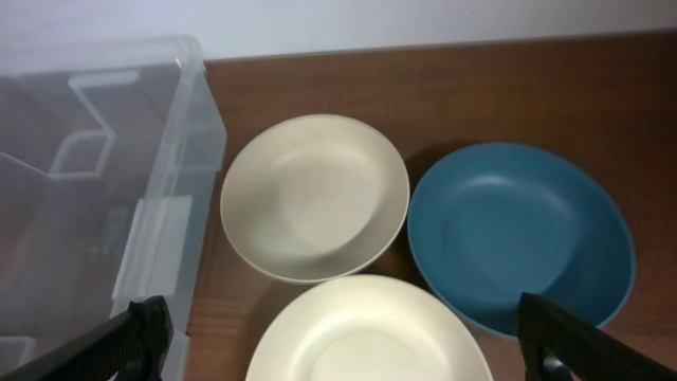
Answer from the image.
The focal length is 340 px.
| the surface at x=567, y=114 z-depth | 44 cm |
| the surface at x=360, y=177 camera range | 42 cm |
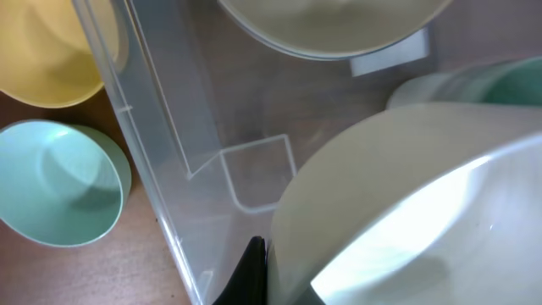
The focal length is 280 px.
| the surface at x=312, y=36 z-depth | 22 cm |
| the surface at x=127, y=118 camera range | 15 cm |
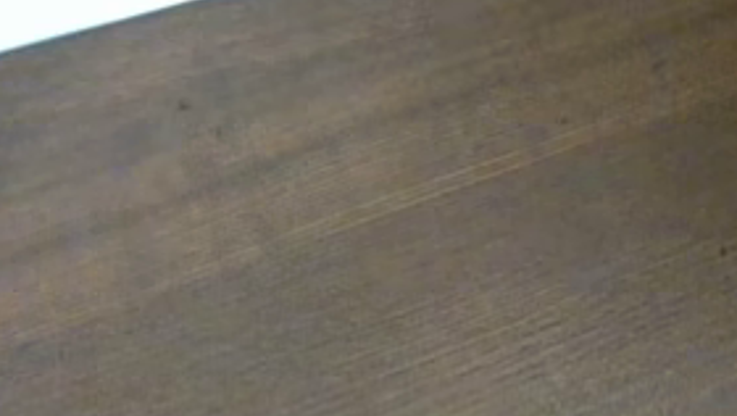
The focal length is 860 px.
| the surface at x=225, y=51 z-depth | 47 cm |
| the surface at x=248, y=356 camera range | 41 cm |
